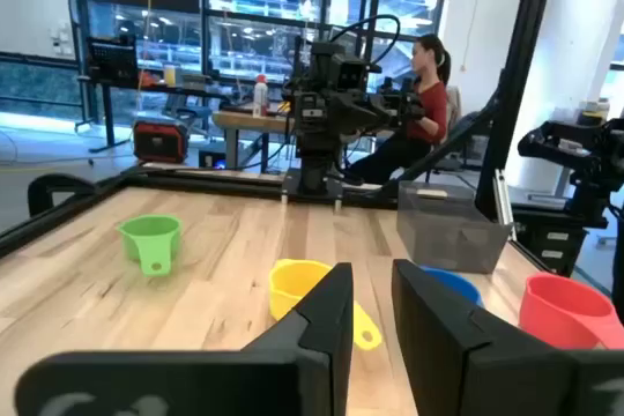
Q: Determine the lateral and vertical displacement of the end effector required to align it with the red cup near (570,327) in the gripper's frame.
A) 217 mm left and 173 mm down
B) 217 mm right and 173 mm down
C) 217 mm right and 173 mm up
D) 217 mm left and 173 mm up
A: B) 217 mm right and 173 mm down
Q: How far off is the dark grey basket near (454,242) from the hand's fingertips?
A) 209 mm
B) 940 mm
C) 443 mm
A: C) 443 mm
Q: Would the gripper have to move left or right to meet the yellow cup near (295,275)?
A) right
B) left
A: B) left
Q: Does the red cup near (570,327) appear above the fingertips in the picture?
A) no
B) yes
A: A) no
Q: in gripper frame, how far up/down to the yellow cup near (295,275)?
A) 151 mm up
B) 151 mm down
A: B) 151 mm down
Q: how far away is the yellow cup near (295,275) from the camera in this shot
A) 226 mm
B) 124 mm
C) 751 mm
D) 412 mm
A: D) 412 mm
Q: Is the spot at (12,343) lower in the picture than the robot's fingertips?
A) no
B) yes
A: B) yes
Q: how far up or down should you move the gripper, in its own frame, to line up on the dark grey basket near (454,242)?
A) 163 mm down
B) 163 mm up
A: A) 163 mm down
